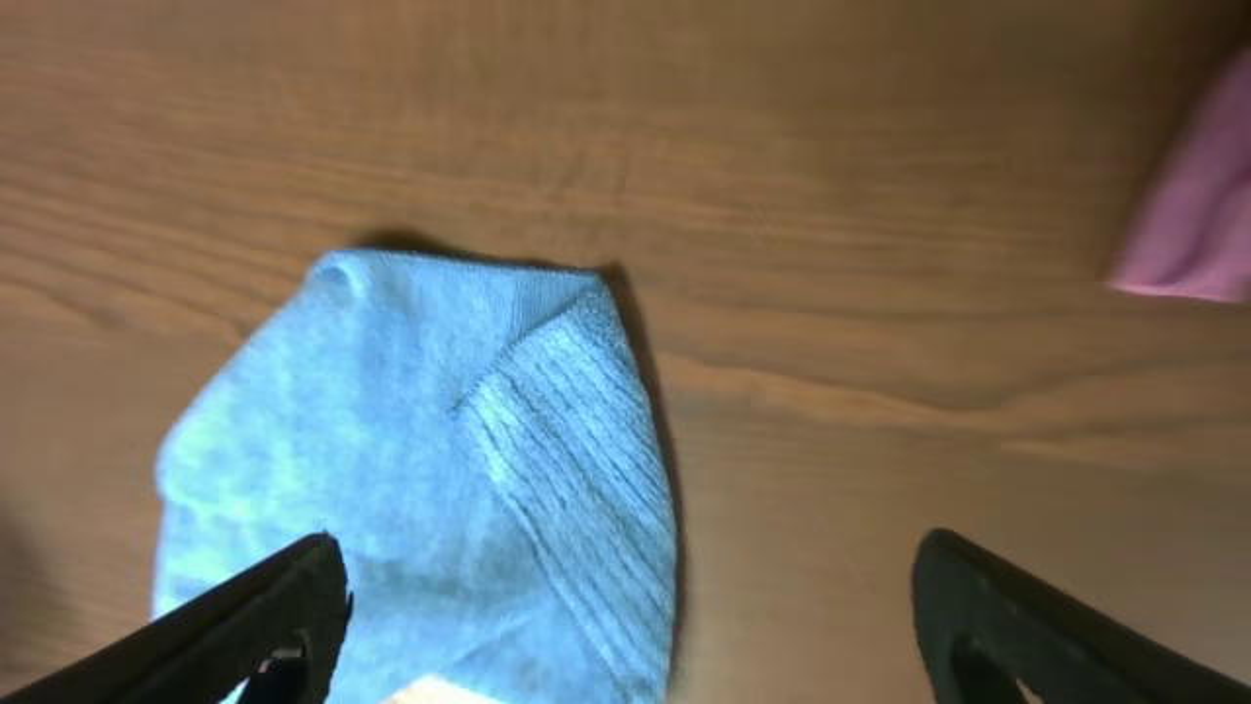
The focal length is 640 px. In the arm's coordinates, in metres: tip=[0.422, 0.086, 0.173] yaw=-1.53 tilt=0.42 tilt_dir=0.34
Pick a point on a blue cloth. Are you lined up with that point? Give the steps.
Blue cloth: pixel (419, 423)
Spot straight below the gripper: (677, 418)
Gap right in the image ≈ -0.118 m
Gap up in the image ≈ -0.004 m
Image right, in the arm's axes = (cos(yaw), sin(yaw)) = (cos(-1.53), sin(-1.53)) = (0.041, -0.999)
Image up, in the arm's axes = (-sin(yaw), cos(yaw)) = (0.999, 0.041)
Move = gap right × image right + gap up × image up = -0.118 × (0.041, -0.999) + (-0.004) × (0.999, 0.041) = (-0.009, 0.118) m
New position = tip + move = (0.422, 0.086) + (-0.009, 0.118) = (0.413, 0.204) m
Length of the move = √((-0.009)² + 0.118²) = 0.118 m
Lined up (within 0.02 m)? 0.118 ≥ 0.02, so no
